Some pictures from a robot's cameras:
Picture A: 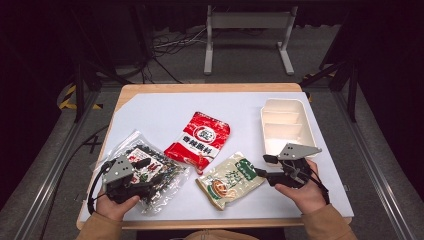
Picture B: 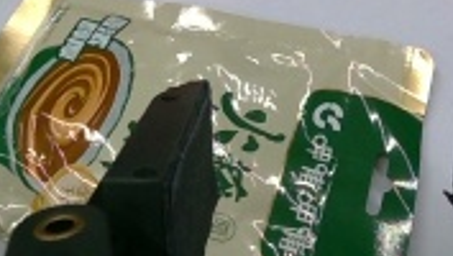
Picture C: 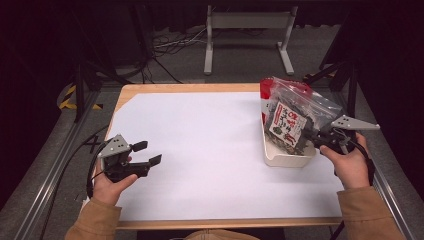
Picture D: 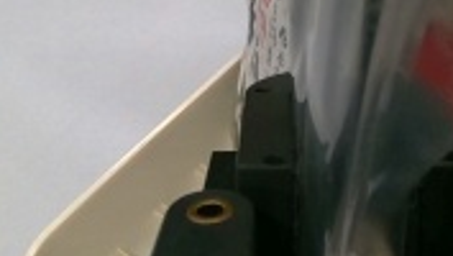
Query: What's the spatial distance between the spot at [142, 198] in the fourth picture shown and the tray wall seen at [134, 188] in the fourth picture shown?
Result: 0.7 centimetres
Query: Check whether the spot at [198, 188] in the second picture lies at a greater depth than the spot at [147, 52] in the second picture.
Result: no
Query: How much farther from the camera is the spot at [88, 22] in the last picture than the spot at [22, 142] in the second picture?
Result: 14.4 centimetres
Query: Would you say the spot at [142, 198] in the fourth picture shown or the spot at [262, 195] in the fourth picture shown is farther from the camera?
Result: the spot at [142, 198] in the fourth picture shown
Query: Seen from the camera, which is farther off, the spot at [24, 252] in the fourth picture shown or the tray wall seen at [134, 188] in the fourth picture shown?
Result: the spot at [24, 252] in the fourth picture shown
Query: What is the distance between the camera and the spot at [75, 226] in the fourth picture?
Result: 20.8 centimetres
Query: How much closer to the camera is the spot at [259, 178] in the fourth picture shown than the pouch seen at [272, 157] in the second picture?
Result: 12.9 centimetres
